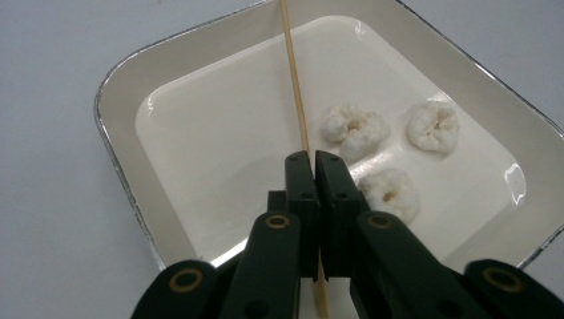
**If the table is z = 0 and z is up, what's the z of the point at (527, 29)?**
Its height is 0.000 meters.

